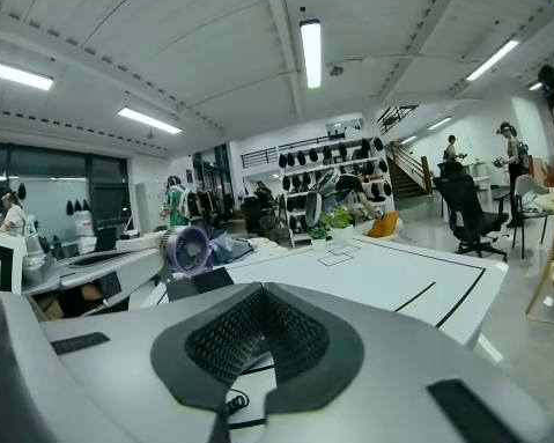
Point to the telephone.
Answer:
(198, 281)

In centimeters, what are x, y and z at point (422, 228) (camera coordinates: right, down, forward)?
(256.0, 19.3, 264.0)

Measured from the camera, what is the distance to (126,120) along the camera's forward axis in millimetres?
2062

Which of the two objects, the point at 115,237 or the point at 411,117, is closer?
the point at 115,237

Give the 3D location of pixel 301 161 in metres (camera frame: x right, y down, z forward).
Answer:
(0.416, -1.001, 2.817)

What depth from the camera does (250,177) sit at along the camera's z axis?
16.604 feet

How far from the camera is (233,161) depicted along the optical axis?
4778 mm

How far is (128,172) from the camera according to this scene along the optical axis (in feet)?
9.64

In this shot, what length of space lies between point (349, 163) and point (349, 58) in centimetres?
161.6

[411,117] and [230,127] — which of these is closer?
[230,127]

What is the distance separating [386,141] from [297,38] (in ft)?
16.18

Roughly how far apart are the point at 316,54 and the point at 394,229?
226.3cm

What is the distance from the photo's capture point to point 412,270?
336 millimetres

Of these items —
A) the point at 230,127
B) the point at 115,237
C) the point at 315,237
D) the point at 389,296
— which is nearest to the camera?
the point at 389,296

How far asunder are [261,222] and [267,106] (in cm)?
214.9

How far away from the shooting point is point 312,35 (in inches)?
41.90

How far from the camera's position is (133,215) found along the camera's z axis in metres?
3.03

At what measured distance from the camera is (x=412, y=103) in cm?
263.9
